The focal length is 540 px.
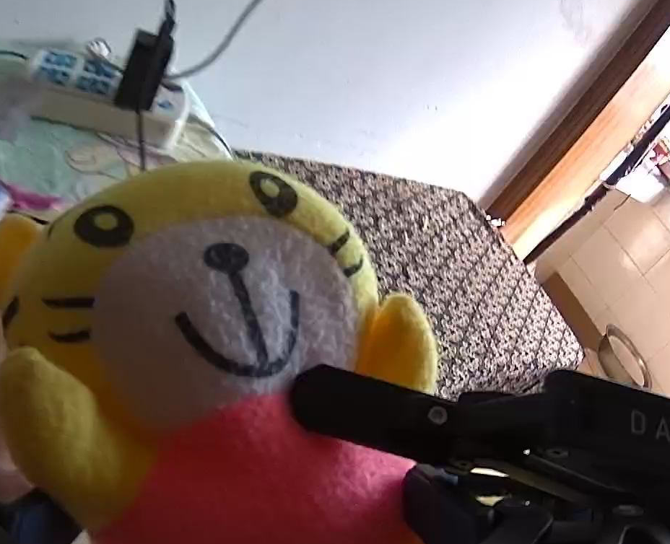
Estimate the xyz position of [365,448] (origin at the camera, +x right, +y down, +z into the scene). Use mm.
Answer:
(8, 42, 125)

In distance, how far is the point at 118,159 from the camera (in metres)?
0.440

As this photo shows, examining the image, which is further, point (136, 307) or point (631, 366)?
point (631, 366)

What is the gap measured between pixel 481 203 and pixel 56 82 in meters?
1.096

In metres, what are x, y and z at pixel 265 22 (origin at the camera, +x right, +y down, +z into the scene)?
(-0.082, -0.340, 0.667)

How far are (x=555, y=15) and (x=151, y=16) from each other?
758mm

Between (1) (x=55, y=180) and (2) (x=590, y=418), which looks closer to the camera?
(2) (x=590, y=418)

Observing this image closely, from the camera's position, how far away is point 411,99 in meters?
0.927

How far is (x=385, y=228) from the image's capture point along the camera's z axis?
897 millimetres

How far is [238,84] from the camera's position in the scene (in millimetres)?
729

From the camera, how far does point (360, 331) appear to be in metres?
0.144

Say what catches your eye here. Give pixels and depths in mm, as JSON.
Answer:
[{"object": "black adapter", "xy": [145, 65], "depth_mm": 419}, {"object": "white power strip", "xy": [109, 94], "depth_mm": 448}, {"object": "dark patterned cloth", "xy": [455, 267], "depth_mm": 949}, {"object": "yellow tiger plush", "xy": [210, 310], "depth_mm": 122}]

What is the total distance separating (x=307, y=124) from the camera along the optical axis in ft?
2.811

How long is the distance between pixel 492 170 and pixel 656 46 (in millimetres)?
545

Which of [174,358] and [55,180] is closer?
[174,358]

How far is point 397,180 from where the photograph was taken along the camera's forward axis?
1.067m

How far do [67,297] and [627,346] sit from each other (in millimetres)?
2519

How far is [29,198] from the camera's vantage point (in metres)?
0.349
